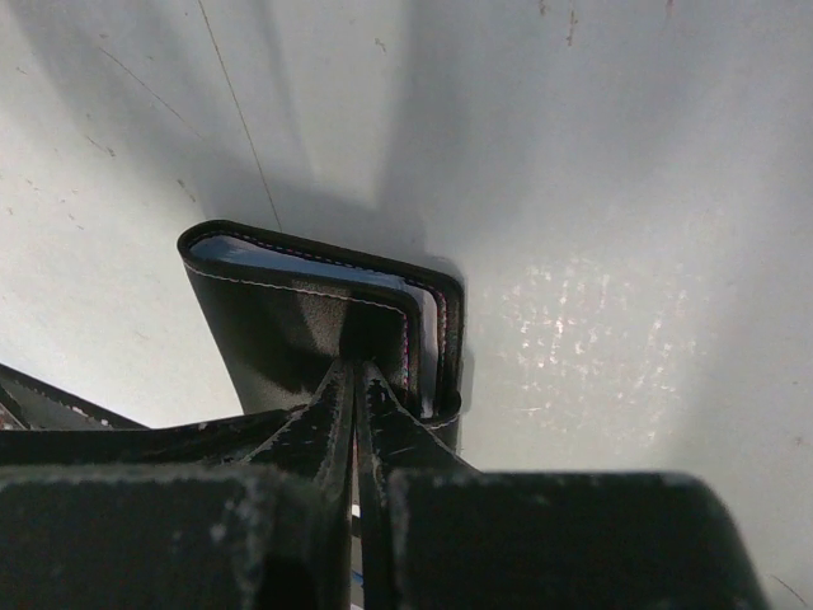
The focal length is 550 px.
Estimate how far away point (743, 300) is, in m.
0.100
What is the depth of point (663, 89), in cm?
8.3
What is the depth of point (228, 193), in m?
0.147
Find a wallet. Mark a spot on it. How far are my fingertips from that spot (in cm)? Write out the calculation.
Where the fingertips would meet: at (355, 370), depth ≈ 14.9 cm
Wallet: at (310, 304), depth ≈ 14.1 cm
Forward = object depth - fingertip depth = 14.1 - 14.9 = -0.8 cm
Right of the fingertips ≈ -1.2 cm
Down from the fingertips ≈ -1.8 cm
Total distance = sqrt(forward^2 + right^2 + down^2) = sqrt((-0.8)^2 + (-1.2)^2 + (-1.8)^2) = 2.3 cm
